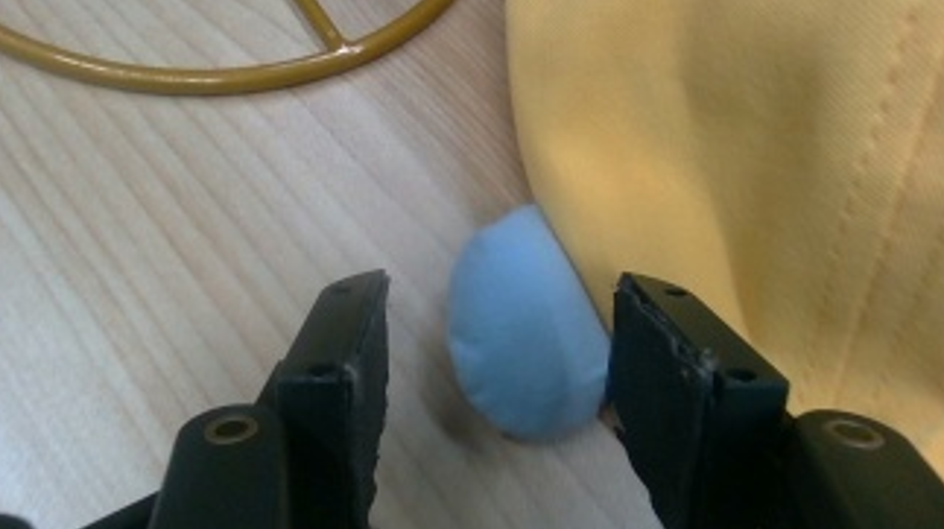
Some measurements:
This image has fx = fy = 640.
The physical width of the blue ear at [527, 334] comes out to 0.028 m.
The blue ear at [527, 334] has a depth from the camera of 0.117 m.
The true length of the blue ear at [527, 334], not its pixel size, is 0.040 m.
